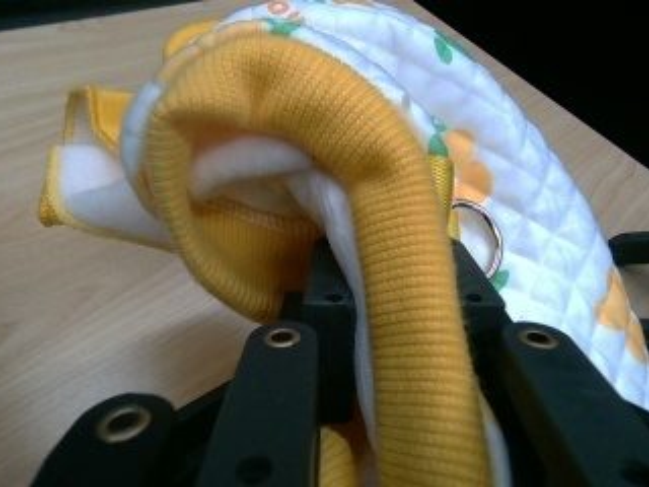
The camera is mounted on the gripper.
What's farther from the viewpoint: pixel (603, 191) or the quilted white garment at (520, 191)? Pixel (603, 191).
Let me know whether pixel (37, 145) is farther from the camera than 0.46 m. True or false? False.
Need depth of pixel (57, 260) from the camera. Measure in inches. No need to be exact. About 9 in.
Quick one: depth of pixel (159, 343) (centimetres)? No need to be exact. About 21 cm.
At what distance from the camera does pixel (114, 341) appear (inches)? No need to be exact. About 8 in.
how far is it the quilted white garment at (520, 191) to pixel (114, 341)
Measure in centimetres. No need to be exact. About 19 cm.
